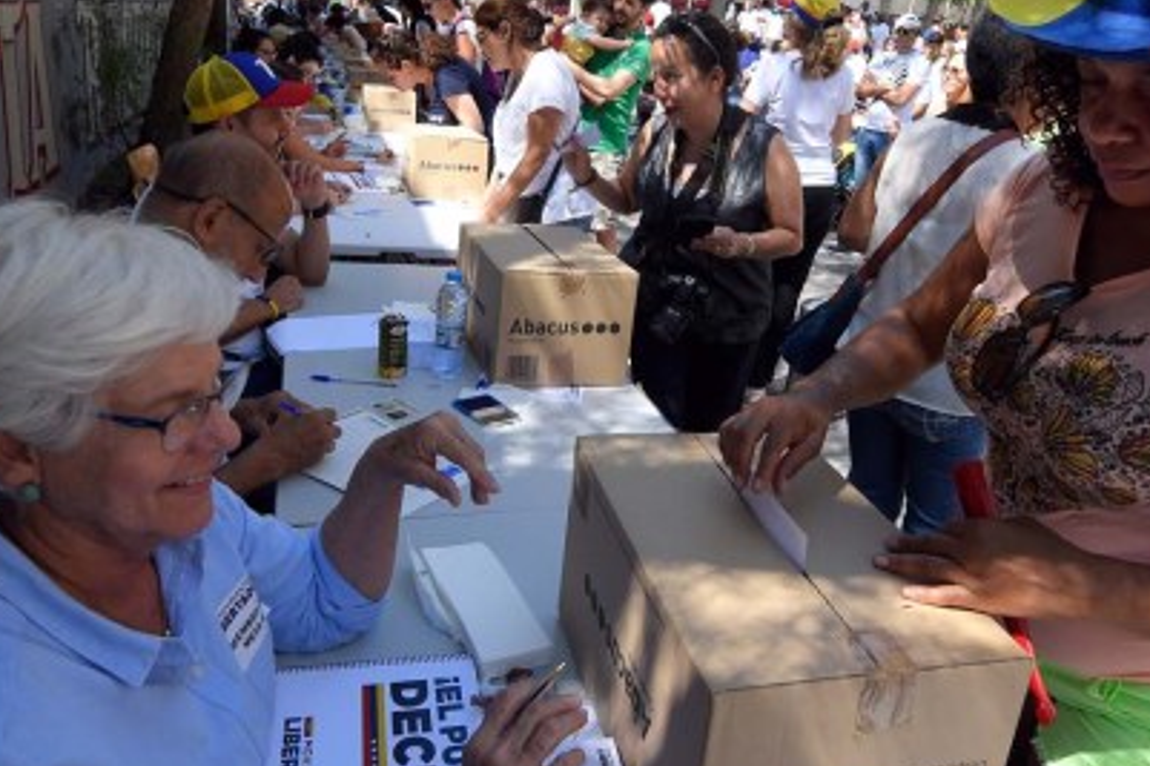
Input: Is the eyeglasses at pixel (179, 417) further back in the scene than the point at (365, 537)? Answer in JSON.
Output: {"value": false}
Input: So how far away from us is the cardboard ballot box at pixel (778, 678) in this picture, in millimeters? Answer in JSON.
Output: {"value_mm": 799}
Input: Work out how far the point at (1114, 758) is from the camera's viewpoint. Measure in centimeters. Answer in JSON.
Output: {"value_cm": 97.3}
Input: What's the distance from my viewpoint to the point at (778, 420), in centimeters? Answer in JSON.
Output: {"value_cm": 106.1}
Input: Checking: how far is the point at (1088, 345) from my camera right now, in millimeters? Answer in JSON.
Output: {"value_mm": 912}
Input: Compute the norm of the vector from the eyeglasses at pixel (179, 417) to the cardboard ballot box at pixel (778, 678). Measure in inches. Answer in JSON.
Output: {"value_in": 18.6}
